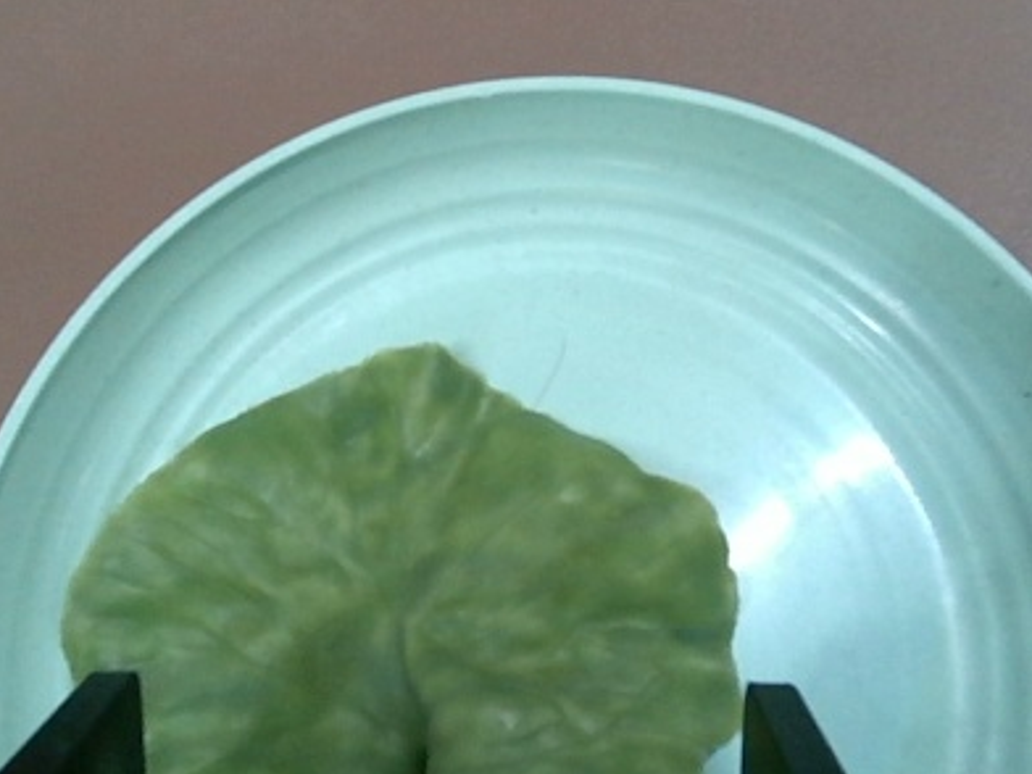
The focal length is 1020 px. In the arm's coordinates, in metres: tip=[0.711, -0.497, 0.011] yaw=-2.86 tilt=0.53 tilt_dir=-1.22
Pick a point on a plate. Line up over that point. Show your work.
Plate: pixel (975, 417)
Going straight down, the gripper lands at: (444, 731)
Gap right in the picture ≈ 0.094 m
Gap up in the picture ≈ 0.050 m
Picture right, in the arm's axes = (cos(yaw), sin(yaw)) = (cos(-2.86), sin(-2.86)) = (-0.961, -0.278)
Picture up, in the arm's axes = (-sin(yaw), cos(yaw)) = (0.278, -0.961)
Move = gap right × picture right + gap up × picture up = 0.094 × (-0.961, -0.278) + 0.050 × (0.278, -0.961) = (-0.076, -0.074) m
New position = tip + move = (0.711, -0.497) + (-0.076, -0.074) = (0.635, -0.571) m
Distance to move = √((-0.076)² + (-0.074)²) = 0.106 m
Lined up before moving (within 0.02 m)? 0.106 ≥ 0.02, so no
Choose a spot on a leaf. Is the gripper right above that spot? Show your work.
Leaf: pixel (422, 677)
Going straight down, the gripper lands at: (444, 731)
Gap right in the picture ≈ -0.003 m
Gap up in the picture ≈ 0.007 m
Picture right, in the arm's axes = (cos(yaw), sin(yaw)) = (cos(-2.86), sin(-2.86)) = (-0.961, -0.278)
Picture up, in the arm's axes = (-sin(yaw), cos(yaw)) = (0.278, -0.961)
Move = gap right × picture right + gap up × picture up = -0.003 × (-0.961, -0.278) + 0.007 × (0.278, -0.961) = (0.005, -0.006) m
New position = tip + move = (0.711, -0.497) + (0.005, -0.006) = (0.716, -0.503) m
Distance to move = √(0.005² + (-0.006)²) = 0.008 m
Lined up (within 0.02 m)? 0.008 < 0.02, so yes
